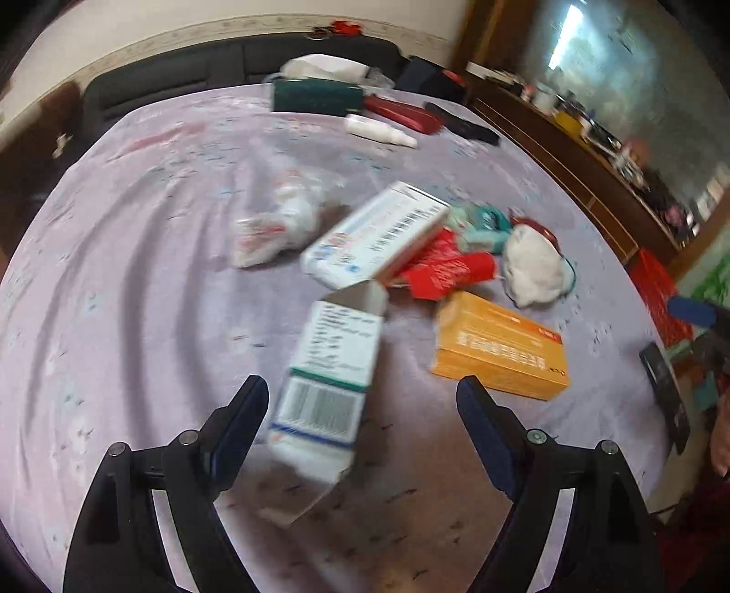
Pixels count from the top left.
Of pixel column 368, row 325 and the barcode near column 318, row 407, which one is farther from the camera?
pixel column 368, row 325
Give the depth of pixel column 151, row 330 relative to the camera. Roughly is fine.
6 in
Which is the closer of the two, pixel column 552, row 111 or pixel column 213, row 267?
pixel column 213, row 267
